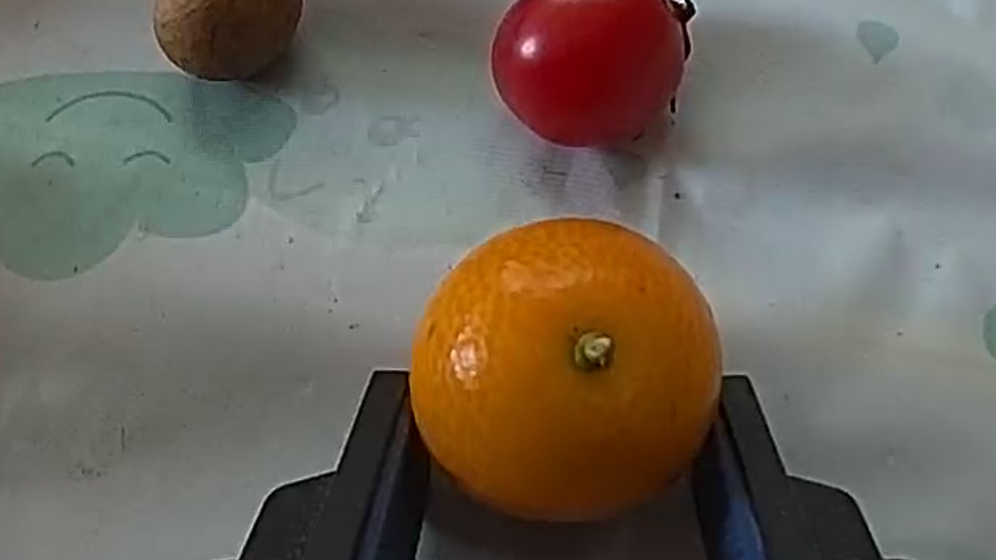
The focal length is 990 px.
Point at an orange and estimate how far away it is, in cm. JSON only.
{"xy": [569, 364], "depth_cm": 9.7}
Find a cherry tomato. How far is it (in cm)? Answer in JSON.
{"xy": [596, 40], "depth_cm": 14.1}
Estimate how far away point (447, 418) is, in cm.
10.1
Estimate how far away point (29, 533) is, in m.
0.117
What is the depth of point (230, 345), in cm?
13.5
